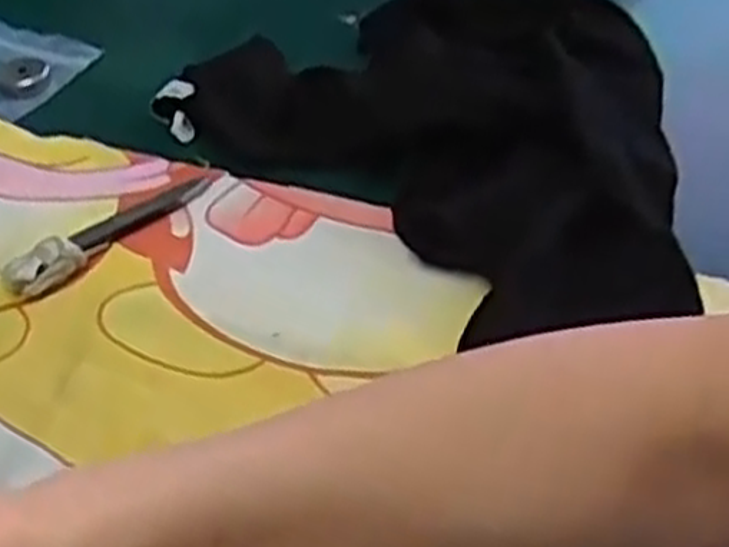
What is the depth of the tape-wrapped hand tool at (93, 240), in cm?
47.4
